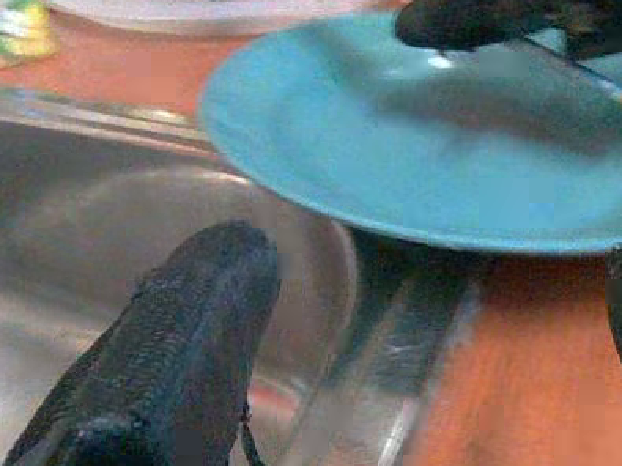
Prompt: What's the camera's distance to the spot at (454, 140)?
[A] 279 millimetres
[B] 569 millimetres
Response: A

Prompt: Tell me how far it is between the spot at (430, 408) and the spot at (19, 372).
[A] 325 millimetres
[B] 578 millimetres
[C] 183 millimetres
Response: A

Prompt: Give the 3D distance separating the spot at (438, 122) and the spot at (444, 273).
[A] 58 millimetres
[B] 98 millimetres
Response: B

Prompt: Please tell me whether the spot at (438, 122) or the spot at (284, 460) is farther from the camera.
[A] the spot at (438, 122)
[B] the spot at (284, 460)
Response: A

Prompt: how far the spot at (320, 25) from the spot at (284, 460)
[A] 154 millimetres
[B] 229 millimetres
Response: B

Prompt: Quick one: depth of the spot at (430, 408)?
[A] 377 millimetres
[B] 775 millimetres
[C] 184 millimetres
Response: C

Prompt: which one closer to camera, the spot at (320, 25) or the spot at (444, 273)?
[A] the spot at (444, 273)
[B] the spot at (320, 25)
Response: A

